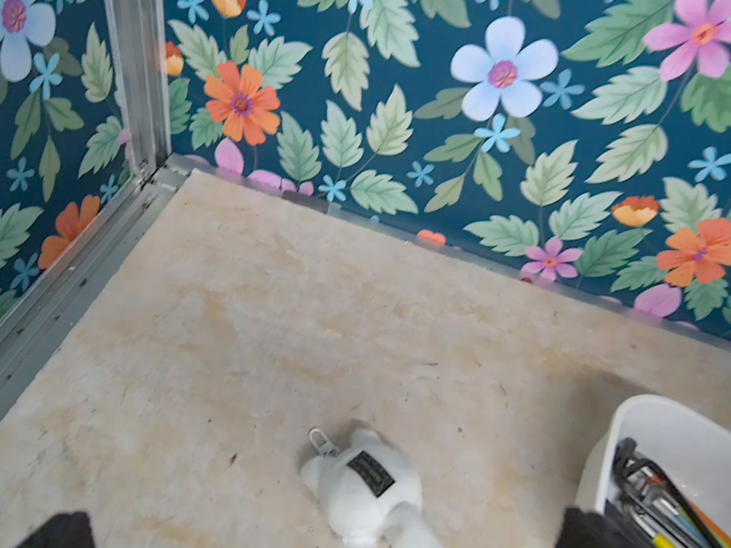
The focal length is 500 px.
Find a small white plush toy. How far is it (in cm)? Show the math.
Pixel: (366, 485)
Edges: (334, 531), (419, 480)
Size in pixels = sqrt((419 - 334)^2 + (531 - 480)^2) = 99 px
True size: about 6.4 cm
Distance = focal length * true size / size in pixels = 500 * 6.4 / 99 = 32.3 cm
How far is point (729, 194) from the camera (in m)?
0.459
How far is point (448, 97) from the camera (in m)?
0.475
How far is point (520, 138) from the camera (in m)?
0.481
